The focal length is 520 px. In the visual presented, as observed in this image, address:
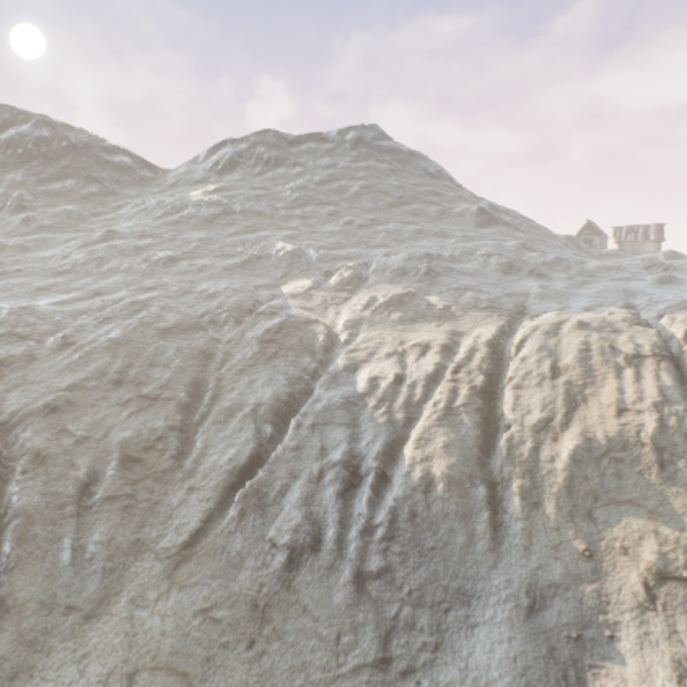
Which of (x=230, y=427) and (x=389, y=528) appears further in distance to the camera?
(x=230, y=427)

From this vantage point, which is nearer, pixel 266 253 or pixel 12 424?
pixel 12 424

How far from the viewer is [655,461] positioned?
25.1 m

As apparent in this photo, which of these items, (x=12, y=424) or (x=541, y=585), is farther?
(x=12, y=424)

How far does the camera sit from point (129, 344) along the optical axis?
35272 millimetres

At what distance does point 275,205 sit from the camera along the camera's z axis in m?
77.4

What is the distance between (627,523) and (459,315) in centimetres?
2209

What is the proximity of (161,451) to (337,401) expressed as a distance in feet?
32.9

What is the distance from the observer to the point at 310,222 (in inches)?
2873

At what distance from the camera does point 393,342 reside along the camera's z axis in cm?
3782

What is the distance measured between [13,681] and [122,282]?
37550 mm

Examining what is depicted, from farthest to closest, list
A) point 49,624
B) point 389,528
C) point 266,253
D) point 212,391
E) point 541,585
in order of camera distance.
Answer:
point 266,253
point 212,391
point 389,528
point 541,585
point 49,624

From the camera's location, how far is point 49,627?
60.2ft

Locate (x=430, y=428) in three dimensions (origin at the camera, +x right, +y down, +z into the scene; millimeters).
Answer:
(4289, 4264, 27976)

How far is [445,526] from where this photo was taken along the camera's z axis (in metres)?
22.9

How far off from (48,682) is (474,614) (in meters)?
14.6

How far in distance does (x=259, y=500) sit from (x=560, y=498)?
42.5ft

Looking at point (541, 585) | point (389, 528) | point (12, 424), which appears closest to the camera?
point (541, 585)

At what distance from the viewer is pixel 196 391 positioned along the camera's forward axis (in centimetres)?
3173

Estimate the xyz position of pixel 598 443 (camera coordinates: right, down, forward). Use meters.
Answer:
(11.68, 4.52, 26.38)

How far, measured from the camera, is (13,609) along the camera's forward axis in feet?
60.6

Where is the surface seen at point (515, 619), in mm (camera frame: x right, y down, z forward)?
(5784, 9462, 19755)

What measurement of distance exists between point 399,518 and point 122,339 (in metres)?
23.3
